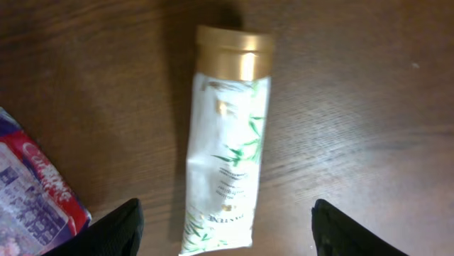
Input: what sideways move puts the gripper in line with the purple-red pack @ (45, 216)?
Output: Should be 0.127 meters to the left.
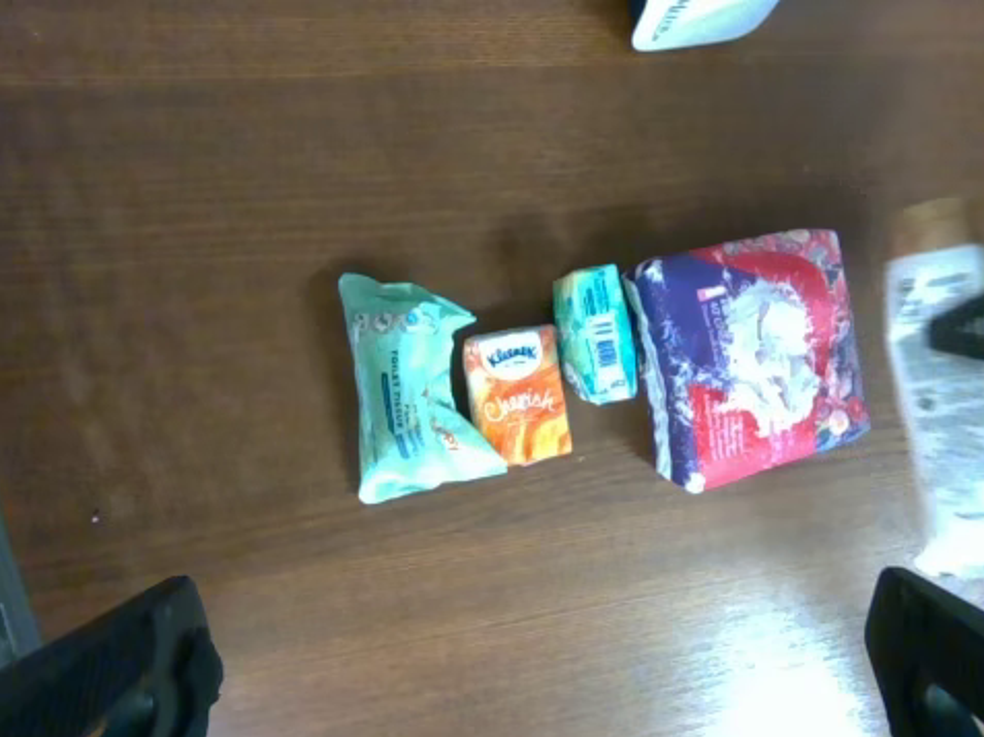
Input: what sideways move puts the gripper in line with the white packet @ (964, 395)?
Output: Should be 0.228 meters to the right.
